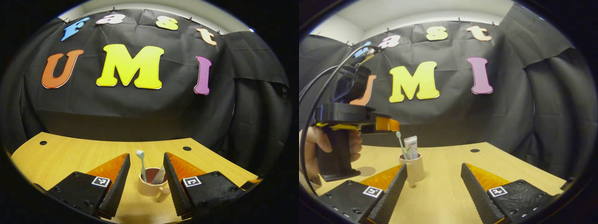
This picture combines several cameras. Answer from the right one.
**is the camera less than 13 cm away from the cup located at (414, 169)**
no

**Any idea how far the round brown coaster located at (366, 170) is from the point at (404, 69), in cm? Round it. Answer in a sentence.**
I get 78 cm.

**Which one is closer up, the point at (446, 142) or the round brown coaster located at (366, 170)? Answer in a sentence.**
It's the round brown coaster located at (366, 170).

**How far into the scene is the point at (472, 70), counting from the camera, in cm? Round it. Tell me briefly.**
Around 69 cm.

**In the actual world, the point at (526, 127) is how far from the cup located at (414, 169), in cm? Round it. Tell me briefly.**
Around 78 cm, point to point.

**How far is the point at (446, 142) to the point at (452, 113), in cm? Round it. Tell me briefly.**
~22 cm

